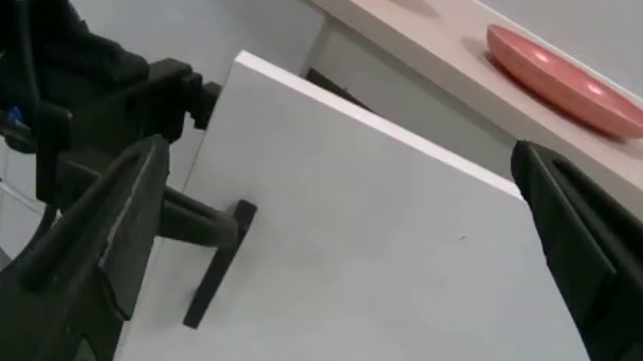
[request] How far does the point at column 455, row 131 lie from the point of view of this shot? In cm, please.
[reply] 36.5
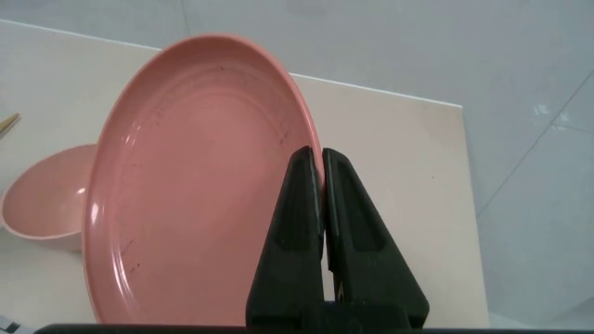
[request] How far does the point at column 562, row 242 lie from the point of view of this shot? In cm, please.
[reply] 79.2
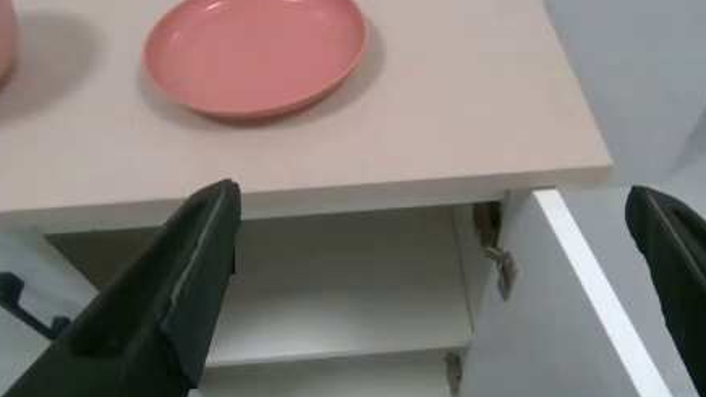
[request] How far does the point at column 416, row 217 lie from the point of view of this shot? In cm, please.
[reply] 76.7
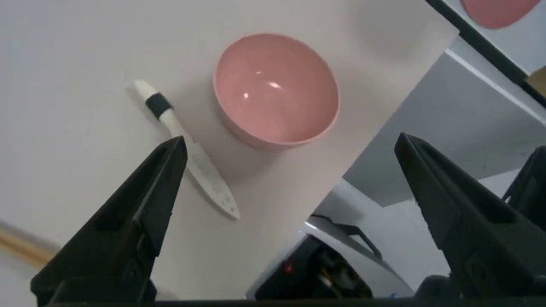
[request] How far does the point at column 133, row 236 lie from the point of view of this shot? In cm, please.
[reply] 7.9
